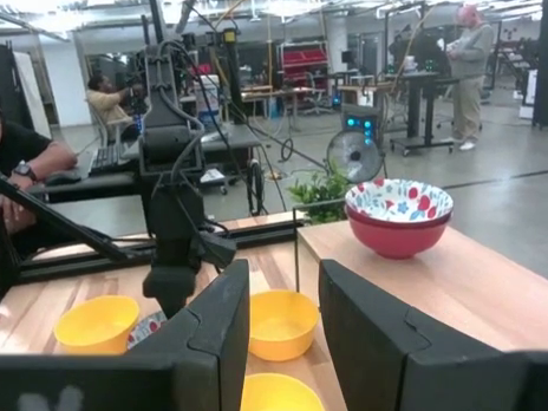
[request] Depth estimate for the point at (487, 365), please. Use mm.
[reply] ~44 millimetres
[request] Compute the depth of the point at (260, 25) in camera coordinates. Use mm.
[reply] ~4671 millimetres
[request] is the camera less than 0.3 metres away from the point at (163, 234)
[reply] no
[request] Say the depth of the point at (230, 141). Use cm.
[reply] ~130.5 centimetres
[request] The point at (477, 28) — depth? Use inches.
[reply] ~176.4 inches
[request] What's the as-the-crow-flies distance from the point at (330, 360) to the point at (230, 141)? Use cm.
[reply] ~92.6 centimetres
